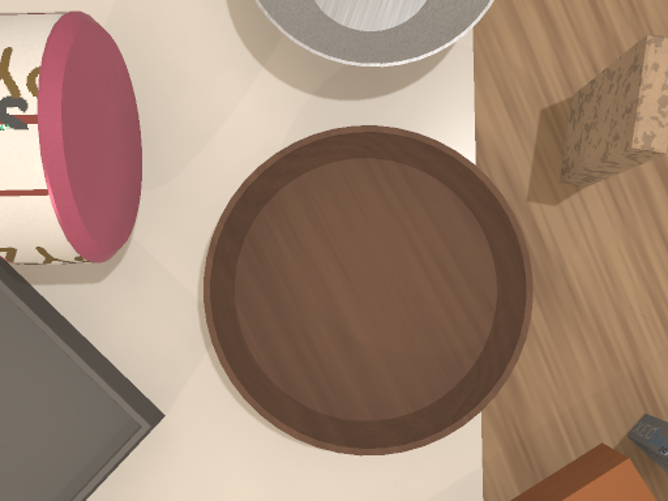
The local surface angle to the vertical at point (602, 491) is 90°.
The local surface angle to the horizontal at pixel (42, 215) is 44°.
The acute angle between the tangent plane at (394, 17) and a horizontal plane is 1°.
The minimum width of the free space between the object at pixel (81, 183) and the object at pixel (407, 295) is 3.0 centimetres.
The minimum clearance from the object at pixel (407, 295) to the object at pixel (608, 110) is 2.9 centimetres.
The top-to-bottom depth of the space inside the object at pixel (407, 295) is 1.9 centimetres.
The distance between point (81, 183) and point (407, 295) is 13.0 centimetres.
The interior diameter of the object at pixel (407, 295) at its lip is 11.9 centimetres.
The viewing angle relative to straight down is 4°.
